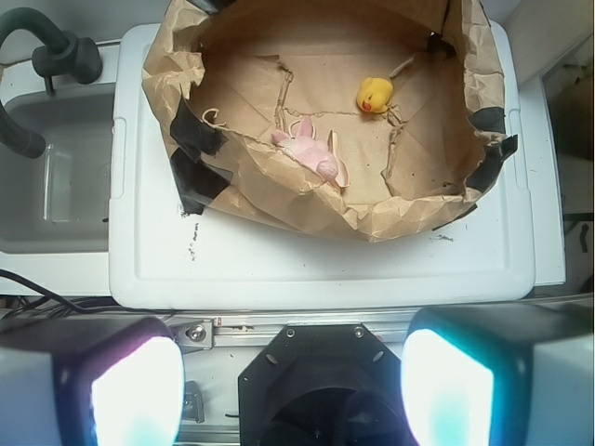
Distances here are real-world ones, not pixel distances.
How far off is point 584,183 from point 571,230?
2.26 inches

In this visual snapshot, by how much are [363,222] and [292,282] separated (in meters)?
0.117

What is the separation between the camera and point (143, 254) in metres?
0.298

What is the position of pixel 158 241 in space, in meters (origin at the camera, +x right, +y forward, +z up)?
(-0.122, 0.299, -0.014)

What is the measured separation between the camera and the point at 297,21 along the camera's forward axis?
0.995 feet

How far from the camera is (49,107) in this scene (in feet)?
1.062

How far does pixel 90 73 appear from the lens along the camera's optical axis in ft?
1.025

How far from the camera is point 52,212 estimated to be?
320 millimetres

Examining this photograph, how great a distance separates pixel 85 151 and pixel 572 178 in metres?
0.530

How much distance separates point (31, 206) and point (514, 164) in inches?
20.47

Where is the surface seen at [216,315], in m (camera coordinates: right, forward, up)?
(-0.064, 0.293, -0.085)

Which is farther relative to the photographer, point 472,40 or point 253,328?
point 253,328

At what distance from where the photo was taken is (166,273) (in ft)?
0.972

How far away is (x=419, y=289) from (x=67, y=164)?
0.392 metres

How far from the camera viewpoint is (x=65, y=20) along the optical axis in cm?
30.6

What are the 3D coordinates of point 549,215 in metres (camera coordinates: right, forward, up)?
(0.279, 0.298, 0.013)

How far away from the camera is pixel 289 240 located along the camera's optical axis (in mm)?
299

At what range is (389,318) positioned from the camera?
29.2 centimetres

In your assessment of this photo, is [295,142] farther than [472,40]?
Yes

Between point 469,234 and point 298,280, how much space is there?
176 millimetres

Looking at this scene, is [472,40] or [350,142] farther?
[350,142]
